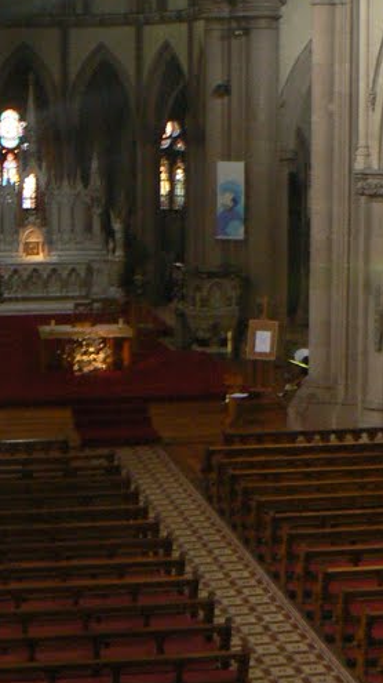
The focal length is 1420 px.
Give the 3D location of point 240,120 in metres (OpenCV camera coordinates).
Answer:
(1.11, -5.02, 32.10)

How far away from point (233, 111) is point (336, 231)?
8.89 meters

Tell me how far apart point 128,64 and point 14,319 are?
366 inches

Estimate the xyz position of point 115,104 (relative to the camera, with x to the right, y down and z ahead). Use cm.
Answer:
(-229, -710, 4214)

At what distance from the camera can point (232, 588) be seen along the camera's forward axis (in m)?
15.8

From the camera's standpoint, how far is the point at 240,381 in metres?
27.1

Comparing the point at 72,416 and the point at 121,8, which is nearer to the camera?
the point at 72,416

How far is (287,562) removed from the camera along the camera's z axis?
1593 centimetres

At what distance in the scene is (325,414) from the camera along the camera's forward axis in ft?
79.4

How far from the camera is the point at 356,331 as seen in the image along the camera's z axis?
23934 mm

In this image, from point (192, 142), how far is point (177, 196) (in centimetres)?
466

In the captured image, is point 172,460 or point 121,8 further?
point 121,8

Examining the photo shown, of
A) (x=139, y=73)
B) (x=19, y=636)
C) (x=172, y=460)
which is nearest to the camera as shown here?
(x=19, y=636)

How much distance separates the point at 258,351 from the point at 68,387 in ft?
14.2

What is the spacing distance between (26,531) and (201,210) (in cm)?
2039

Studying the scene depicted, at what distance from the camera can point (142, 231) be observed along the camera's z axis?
4069 centimetres

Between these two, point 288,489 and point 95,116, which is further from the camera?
point 95,116

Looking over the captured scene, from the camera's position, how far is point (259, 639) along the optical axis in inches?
562

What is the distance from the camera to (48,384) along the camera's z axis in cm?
2728

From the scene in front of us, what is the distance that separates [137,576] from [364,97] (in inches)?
450

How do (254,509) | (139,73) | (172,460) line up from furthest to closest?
(139,73) > (172,460) > (254,509)

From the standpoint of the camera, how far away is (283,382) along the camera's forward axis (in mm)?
27263

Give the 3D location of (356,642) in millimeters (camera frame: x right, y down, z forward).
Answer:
(1537, 2802, 13431)
